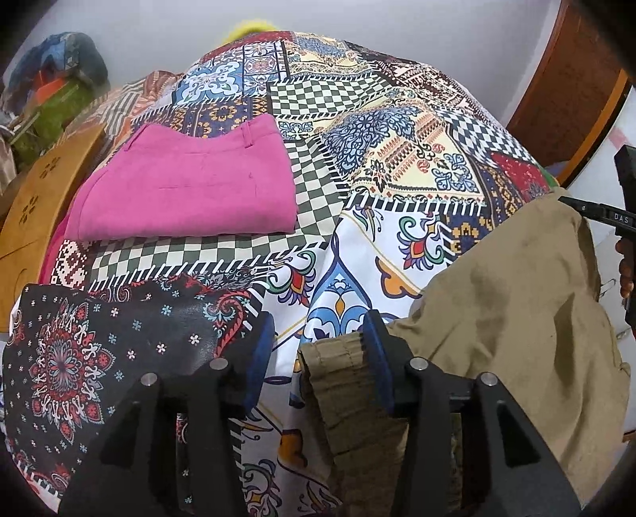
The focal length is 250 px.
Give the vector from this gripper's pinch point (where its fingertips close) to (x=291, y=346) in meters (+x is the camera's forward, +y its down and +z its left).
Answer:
(0.021, 0.024, 0.017)

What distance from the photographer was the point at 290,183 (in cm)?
20.4

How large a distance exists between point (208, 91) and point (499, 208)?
46.1 centimetres

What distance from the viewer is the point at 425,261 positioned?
175 millimetres

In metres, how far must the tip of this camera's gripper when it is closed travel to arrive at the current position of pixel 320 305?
0.012

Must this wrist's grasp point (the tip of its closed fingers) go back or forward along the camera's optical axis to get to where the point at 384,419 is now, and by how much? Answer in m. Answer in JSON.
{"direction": "back", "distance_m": 0.039}

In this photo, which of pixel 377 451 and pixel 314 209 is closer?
pixel 377 451

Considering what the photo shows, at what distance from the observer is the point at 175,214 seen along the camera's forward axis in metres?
0.175

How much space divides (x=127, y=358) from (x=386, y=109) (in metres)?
0.312

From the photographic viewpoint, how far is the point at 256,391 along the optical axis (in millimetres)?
76

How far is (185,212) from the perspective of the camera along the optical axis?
17.7cm

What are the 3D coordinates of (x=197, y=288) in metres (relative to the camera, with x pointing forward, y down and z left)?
(0.163, 0.023, 0.089)

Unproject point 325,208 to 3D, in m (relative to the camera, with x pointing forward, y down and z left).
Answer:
(0.222, -0.044, -0.007)

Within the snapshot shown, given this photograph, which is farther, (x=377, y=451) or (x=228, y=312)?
(x=228, y=312)

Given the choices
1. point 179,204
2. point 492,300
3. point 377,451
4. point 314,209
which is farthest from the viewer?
point 314,209

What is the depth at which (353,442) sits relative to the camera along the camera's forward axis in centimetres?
8.9

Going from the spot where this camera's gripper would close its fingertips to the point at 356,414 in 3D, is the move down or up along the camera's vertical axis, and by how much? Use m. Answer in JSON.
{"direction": "down", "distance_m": 0.038}

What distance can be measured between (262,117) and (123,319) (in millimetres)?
248

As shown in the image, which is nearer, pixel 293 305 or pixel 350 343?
pixel 350 343

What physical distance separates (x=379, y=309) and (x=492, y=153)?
1.004 feet

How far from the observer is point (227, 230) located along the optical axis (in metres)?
0.193

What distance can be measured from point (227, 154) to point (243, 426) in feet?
0.777

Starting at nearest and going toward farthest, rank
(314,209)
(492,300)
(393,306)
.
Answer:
(492,300) < (393,306) < (314,209)

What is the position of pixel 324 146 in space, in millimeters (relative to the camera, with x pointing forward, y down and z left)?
(272, -132, -7)

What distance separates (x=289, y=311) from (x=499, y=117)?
2.541 metres

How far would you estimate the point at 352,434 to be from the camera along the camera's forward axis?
9.1 cm

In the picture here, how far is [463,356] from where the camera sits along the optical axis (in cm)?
10.6
